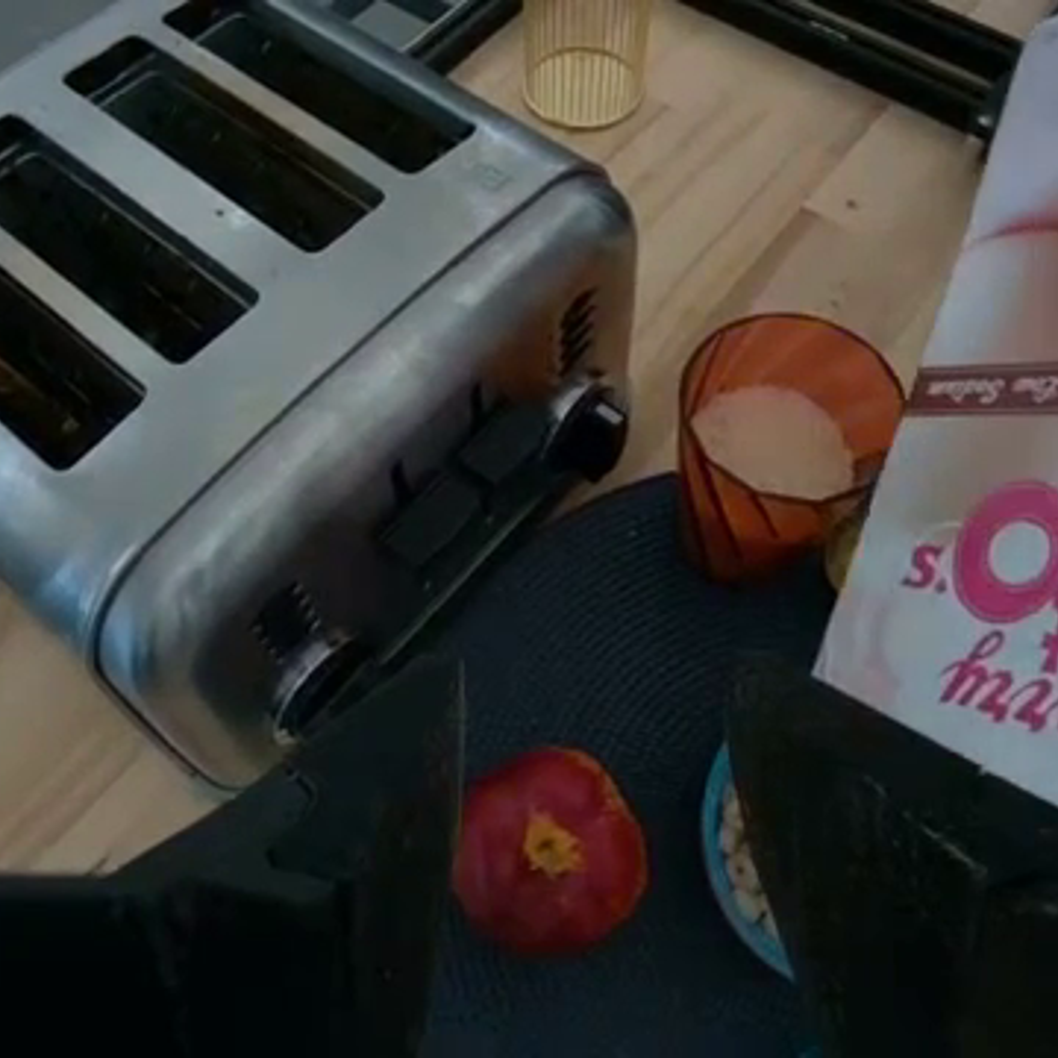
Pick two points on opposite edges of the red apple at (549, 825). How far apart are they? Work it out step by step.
Physical span ~ 7.0 cm
Edges: (549, 750), (549, 953)
Span in the image = 953 - 750 = 203 px
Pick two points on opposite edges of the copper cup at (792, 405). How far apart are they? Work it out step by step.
Physical span ~ 10.3 cm
Edges: (792, 315), (792, 562)
Span in the image = 562 - 315 = 247 px
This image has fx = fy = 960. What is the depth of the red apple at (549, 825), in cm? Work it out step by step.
Depth = focal length * physical span / span in the image = 960 * 7.0 / 203 = 33.1 cm
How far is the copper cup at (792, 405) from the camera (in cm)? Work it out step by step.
Depth = focal length * physical span / span in the image = 960 * 10.3 / 247 = 40.0 cm
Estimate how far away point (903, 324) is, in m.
0.534
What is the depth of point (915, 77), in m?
0.607
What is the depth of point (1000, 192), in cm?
32.1
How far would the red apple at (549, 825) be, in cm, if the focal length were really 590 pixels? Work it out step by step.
Depth = focal length * physical span / span in the image = 590 * 7.0 / 203 = 20.3 cm
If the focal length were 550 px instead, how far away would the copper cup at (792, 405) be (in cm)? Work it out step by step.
Depth = focal length * physical span / span in the image = 550 * 10.3 / 247 = 22.9 cm
